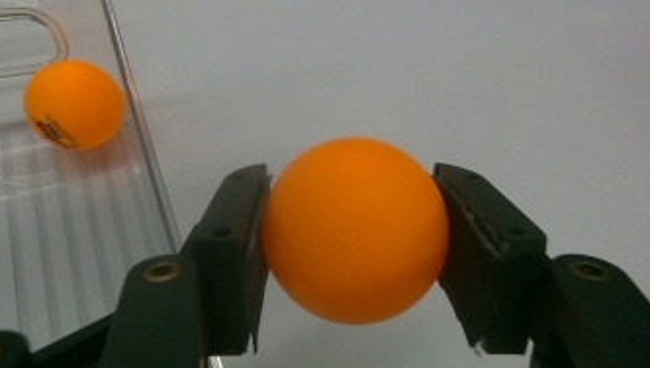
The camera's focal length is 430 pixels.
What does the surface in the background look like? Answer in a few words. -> A plain, light grey surface
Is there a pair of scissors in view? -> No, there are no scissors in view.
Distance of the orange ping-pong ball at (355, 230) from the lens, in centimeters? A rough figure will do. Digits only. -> 7
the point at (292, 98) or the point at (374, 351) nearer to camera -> point at (374, 351)
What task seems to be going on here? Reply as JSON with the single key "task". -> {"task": "picking up and moving balls with a gripper"}
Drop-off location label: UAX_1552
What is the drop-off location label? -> The drop-off location label is UAX_1552.
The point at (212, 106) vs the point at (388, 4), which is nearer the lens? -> point at (212, 106)
